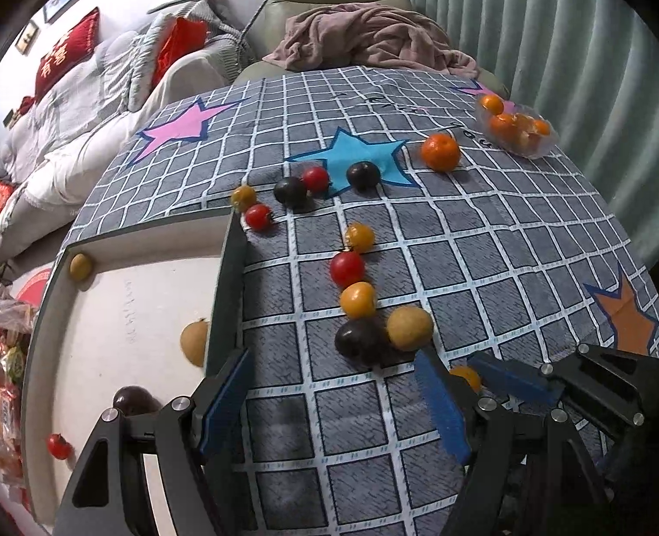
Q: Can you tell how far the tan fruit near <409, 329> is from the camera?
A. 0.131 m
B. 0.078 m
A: A
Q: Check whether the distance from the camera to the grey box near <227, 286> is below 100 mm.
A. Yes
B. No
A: B
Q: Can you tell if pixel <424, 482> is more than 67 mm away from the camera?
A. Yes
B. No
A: A
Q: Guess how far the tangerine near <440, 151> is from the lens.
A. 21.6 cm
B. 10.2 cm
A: A
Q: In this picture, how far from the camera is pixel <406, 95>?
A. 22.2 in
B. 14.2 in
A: B
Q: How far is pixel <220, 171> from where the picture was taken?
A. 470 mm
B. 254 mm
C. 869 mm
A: B
